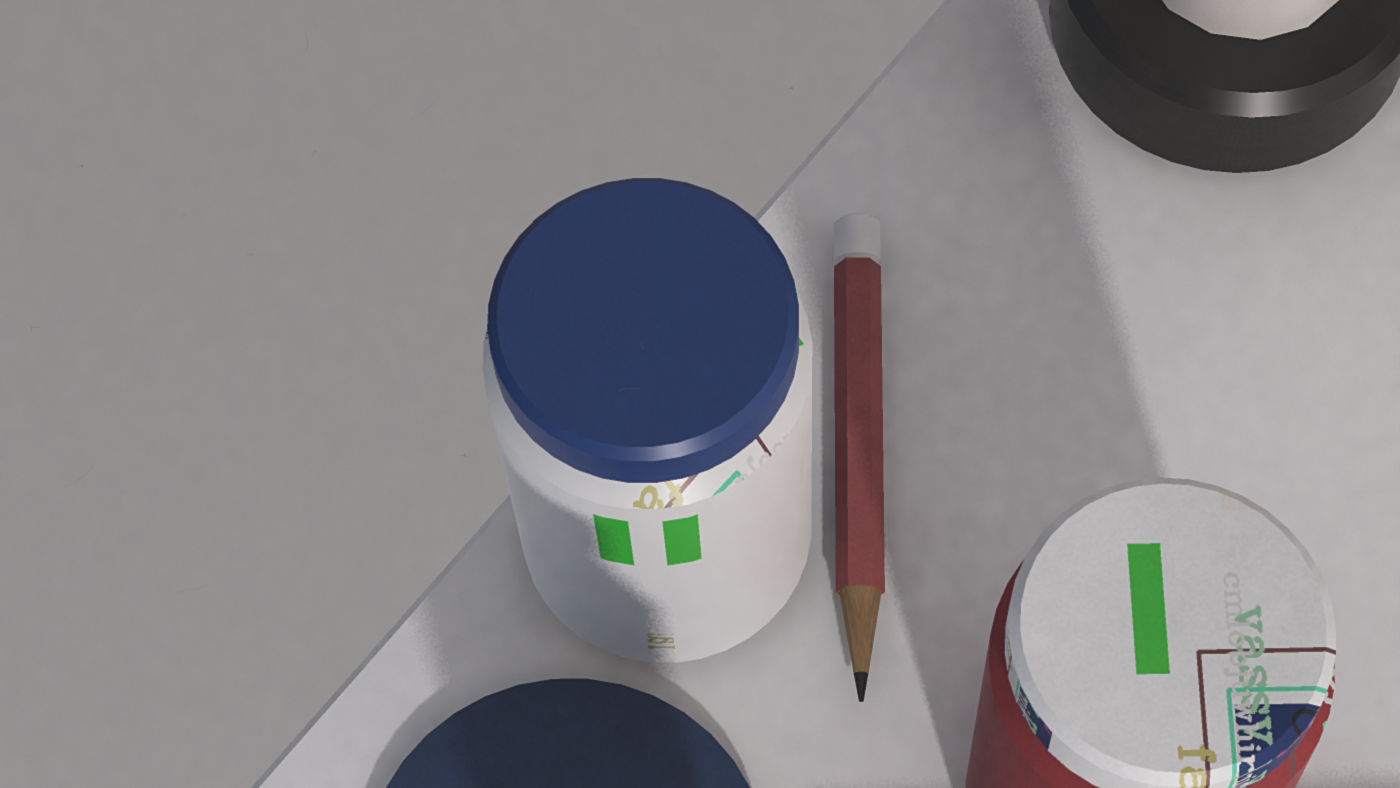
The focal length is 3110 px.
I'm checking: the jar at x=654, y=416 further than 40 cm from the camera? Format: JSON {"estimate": true}
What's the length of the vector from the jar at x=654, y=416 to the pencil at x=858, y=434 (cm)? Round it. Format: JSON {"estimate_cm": 12}
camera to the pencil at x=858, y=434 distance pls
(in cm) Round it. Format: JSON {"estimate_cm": 69}
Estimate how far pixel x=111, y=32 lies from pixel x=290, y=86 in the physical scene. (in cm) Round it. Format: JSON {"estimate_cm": 11}
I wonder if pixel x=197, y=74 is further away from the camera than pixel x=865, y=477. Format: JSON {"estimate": true}
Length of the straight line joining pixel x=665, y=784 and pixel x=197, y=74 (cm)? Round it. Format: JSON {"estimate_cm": 115}
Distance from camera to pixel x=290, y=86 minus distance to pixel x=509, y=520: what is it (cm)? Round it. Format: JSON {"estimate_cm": 105}
